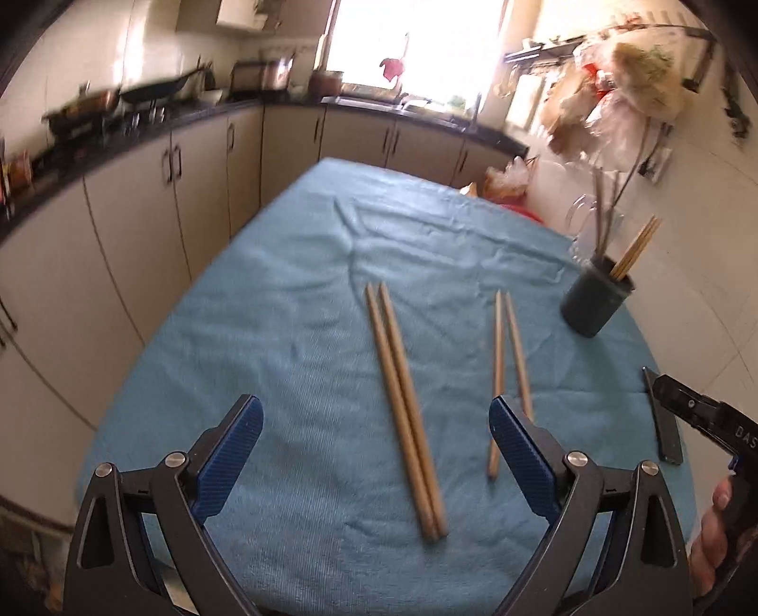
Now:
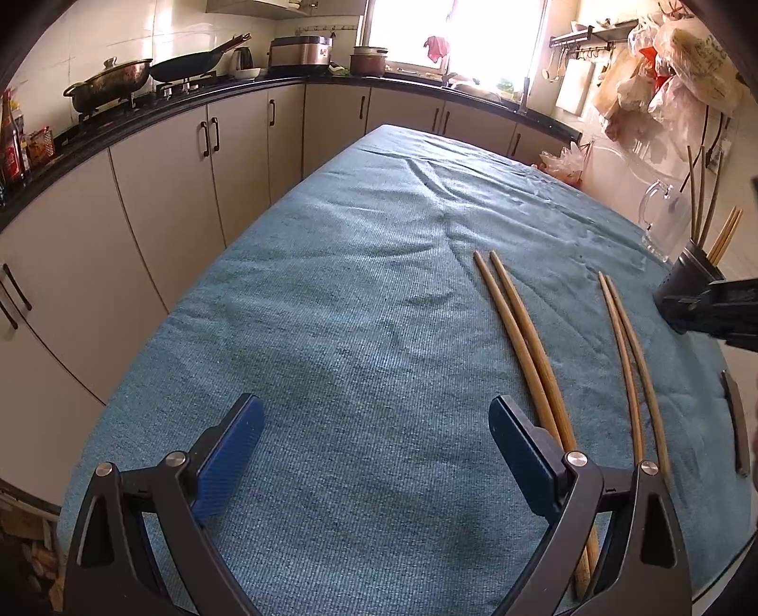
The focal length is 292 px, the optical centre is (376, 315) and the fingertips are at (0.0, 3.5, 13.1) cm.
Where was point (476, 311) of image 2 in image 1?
[357, 330]
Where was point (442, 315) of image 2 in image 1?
[330, 334]
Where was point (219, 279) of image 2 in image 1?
[185, 312]
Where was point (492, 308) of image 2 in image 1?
[371, 328]
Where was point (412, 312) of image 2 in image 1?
[310, 331]
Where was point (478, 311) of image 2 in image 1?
[359, 330]
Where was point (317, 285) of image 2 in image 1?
[247, 315]
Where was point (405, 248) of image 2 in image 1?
[311, 283]
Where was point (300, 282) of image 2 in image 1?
[236, 313]
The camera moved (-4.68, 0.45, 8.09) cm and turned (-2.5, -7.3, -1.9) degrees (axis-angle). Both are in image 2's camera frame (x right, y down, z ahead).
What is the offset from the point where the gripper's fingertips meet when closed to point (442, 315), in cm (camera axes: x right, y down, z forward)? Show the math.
Match in image 1: (330, 334)
Lens distortion: small
Without the rotation = (330, 334) rotated by (2.5, 7.3, 1.9) degrees = (367, 320)
Shift in x = 367 - 442 = -75 px
Pixels from centre = 367 - 376 = -9 px
Depth = (focal length · move right - pixels from centre · move ahead) / shift = (292 · (-4.68) - (-9) · 8.09) / (-75) = (-1366.56 - (-72.81)) / (-75) = -1293.75 / (-75) = 17.2 cm
Right of the camera = (x - centre x) · depth / focal length = (442 - 376) · 17.2 / 292 = 3.9 cm
Down from the camera = (y - centre y) · depth / focal length = (315 - 315) · 17.2 / 292 = 0.0 cm
From the fingertips = (right, down, depth) - fingertips = (3.9, 0.0, 17.2) - (0.0, 3.5, 13.1) = (3.9, -3.5, 4.1) cm
Between the fingers? no
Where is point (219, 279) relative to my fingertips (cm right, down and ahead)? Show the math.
Match in image 1: (185, 312)
Lens distortion: too large to triangulate
Depth by eye ≈ 15.8 cm
Right of the camera ≈ -9.6 cm
Down from the camera ≈ -2.2 cm
From the fingertips = (right, down, depth) - fingertips = (-9.6, -2.2, 15.8) - (0.0, 3.5, 13.1) = (-9.6, -5.7, 2.7) cm
Between the fingers? no
